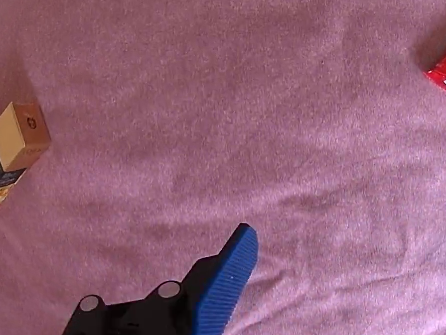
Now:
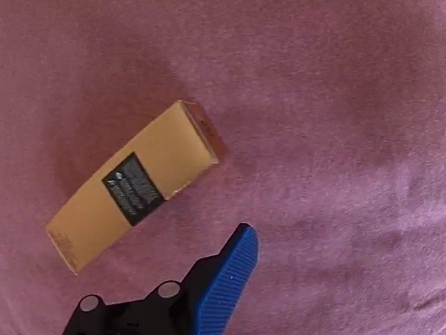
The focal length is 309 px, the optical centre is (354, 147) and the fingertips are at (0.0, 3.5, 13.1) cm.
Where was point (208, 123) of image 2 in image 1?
[38, 119]
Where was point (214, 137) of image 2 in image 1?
[37, 129]
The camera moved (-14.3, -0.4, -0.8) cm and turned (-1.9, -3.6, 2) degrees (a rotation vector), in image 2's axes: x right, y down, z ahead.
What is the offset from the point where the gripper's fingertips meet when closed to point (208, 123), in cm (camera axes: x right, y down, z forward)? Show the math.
In image 1: (38, 119)
Lens distortion: too large to triangulate
Depth ≈ 15.3 cm
Right of the camera ≈ -7.8 cm
Down from the camera ≈ -1.3 cm
Offset = (right, down, depth) − fingertips = (-7.8, -1.3, 15.3) − (0.0, 3.5, 13.1) = (-7.8, -4.8, 2.2) cm
Between the fingers? no
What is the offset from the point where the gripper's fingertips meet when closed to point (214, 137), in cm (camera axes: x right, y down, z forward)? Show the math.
In image 1: (37, 129)
Lens distortion: too large to triangulate
Depth ≈ 14.9 cm
Right of the camera ≈ -7.2 cm
Down from the camera ≈ -0.5 cm
Offset = (right, down, depth) − fingertips = (-7.2, -0.5, 14.9) − (0.0, 3.5, 13.1) = (-7.2, -4.0, 1.8) cm
Between the fingers? no
